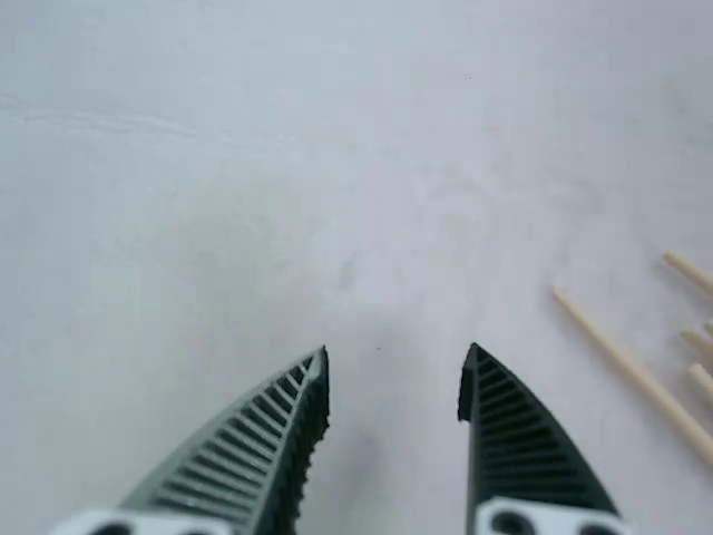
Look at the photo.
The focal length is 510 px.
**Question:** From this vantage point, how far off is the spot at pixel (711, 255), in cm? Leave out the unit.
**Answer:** 14.7

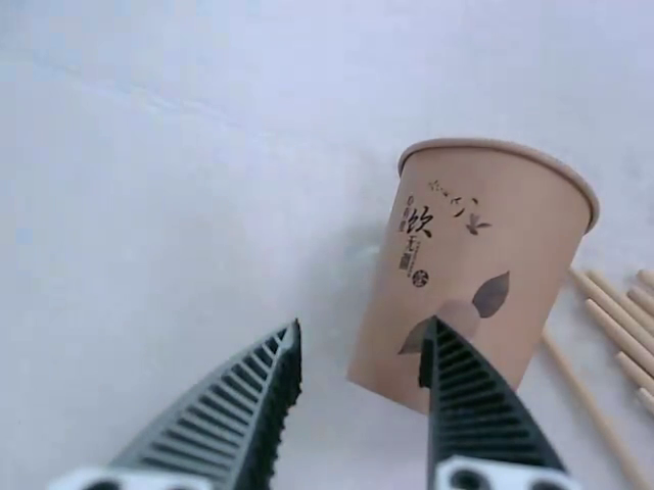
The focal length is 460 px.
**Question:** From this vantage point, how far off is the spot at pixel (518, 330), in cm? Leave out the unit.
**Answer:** 14.2

